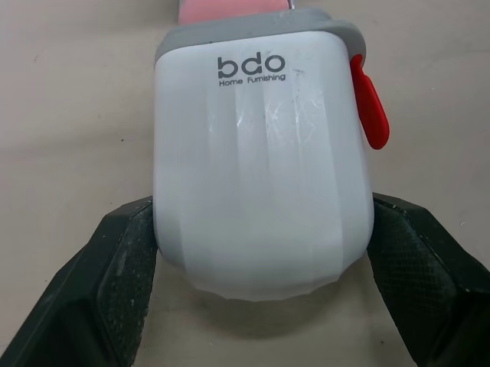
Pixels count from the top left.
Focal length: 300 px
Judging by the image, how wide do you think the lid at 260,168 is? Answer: ~5.7cm.
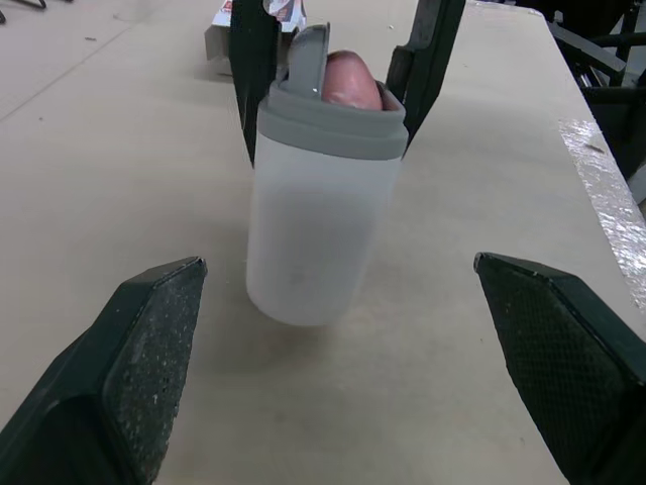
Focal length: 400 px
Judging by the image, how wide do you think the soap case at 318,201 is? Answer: ~4.4cm.
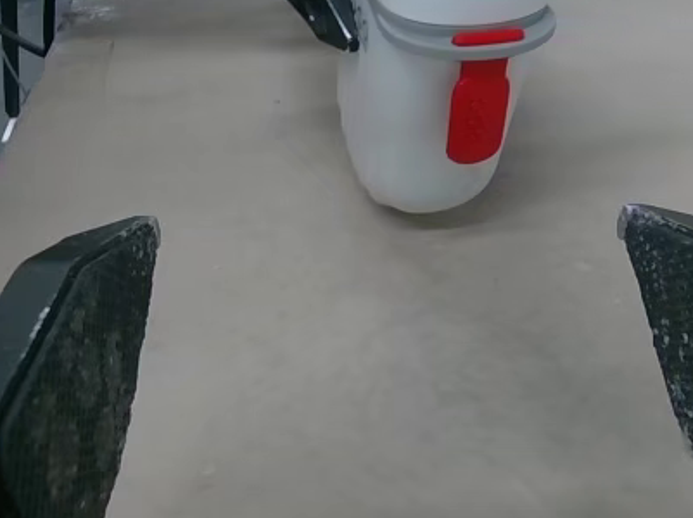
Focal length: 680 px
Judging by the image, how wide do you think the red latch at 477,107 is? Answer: ~1.4cm.
